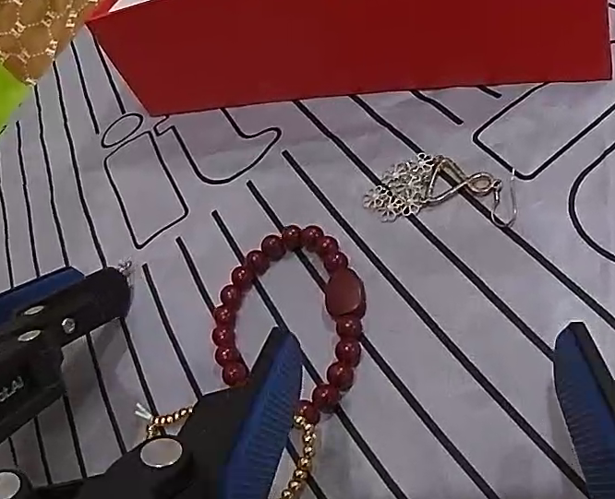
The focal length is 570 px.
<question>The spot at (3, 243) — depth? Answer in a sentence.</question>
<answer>It's roughly 289 millimeters from the lens.</answer>
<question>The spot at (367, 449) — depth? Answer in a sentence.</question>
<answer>It's roughly 151 millimeters from the lens.</answer>
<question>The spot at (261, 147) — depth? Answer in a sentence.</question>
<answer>It's roughly 237 millimeters from the lens.</answer>
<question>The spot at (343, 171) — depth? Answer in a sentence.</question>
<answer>It's roughly 211 millimeters from the lens.</answer>
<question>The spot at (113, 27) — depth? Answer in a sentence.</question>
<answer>It's roughly 241 millimeters from the lens.</answer>
